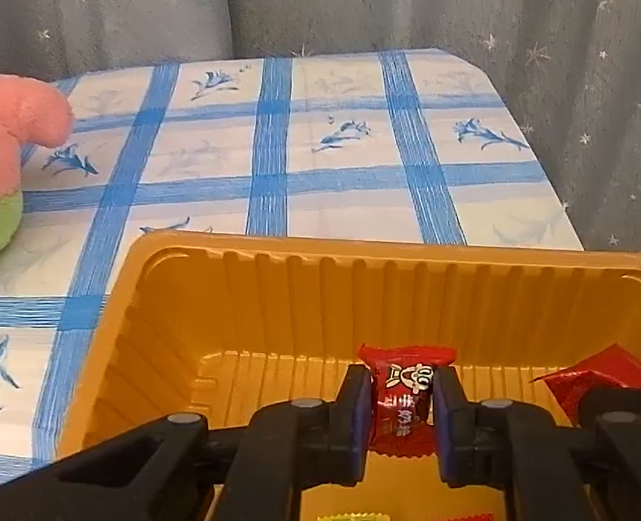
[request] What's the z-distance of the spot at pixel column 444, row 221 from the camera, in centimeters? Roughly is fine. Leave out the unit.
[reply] 38
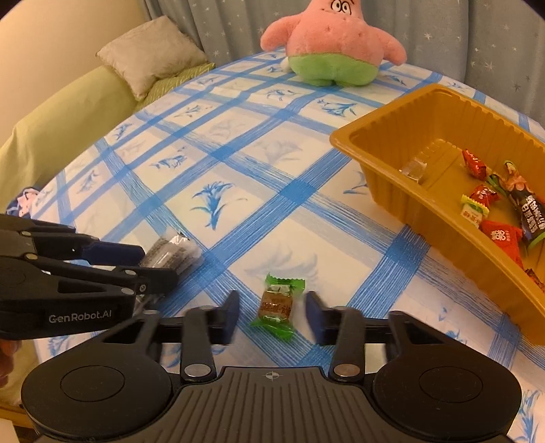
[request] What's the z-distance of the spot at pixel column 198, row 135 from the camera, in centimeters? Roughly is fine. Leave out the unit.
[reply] 35
